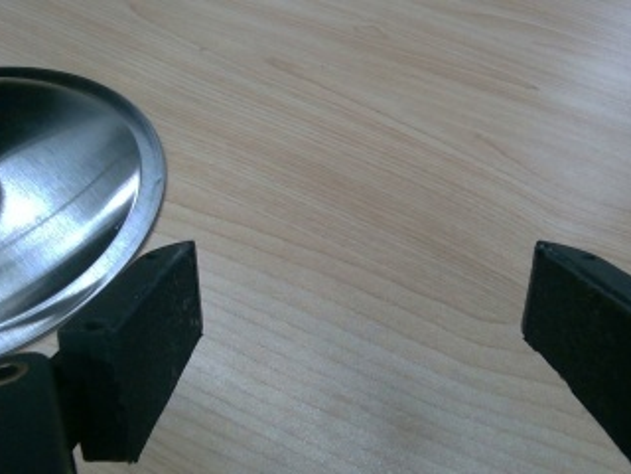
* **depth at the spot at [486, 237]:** 17.5 cm
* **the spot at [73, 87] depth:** 19.6 cm
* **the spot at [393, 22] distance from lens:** 25.8 cm
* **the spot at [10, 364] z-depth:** 6.2 cm
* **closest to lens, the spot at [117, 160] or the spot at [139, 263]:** The spot at [139, 263]
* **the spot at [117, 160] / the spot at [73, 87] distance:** 5.0 cm
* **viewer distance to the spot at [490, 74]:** 23.8 cm
